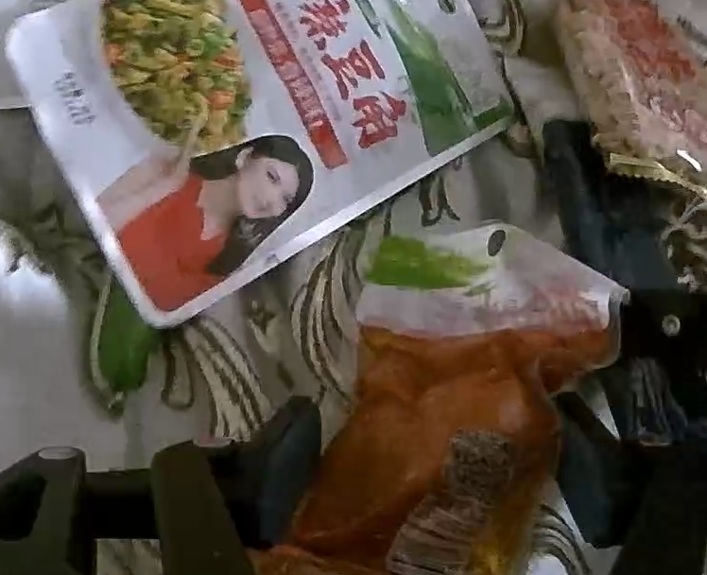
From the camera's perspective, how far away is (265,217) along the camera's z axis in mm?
202

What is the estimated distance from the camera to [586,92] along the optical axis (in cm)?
23.9

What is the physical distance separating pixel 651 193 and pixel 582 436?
15.6cm

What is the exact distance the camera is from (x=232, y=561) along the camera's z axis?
73 millimetres

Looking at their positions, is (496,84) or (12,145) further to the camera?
(496,84)

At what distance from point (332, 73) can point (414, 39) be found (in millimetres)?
37

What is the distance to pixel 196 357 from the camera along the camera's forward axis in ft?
0.62

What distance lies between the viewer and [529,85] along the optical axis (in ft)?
0.85

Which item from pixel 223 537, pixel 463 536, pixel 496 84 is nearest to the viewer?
pixel 223 537

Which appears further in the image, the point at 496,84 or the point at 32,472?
the point at 496,84

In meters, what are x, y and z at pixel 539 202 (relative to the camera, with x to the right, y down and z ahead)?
(0.067, -0.030, 0.247)

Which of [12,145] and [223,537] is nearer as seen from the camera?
[223,537]

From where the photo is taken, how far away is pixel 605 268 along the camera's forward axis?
0.23 m

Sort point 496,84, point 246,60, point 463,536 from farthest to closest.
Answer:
point 496,84
point 246,60
point 463,536

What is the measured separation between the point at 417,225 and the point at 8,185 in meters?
0.13

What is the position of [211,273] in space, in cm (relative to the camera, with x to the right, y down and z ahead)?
(-3.9, -0.3, 19.3)

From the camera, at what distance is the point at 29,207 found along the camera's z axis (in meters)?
0.19

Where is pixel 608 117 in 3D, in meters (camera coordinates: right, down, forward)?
(0.088, -0.059, 0.230)

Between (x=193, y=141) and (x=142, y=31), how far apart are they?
0.123ft

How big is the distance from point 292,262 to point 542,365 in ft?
0.30

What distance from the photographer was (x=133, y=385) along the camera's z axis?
7.18 inches

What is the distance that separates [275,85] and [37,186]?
0.08 metres

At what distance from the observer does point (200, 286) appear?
19.1 centimetres
